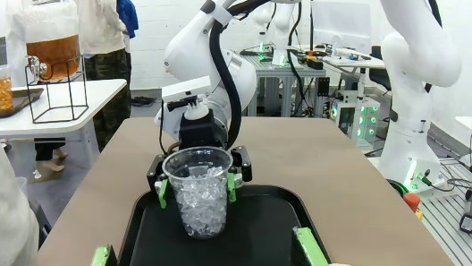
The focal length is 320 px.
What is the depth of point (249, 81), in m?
0.621
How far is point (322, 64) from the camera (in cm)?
223.3
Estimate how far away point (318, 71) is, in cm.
217.3
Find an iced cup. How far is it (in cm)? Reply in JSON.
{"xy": [209, 185], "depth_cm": 40.1}
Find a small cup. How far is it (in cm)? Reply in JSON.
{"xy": [6, 98], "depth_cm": 100.5}
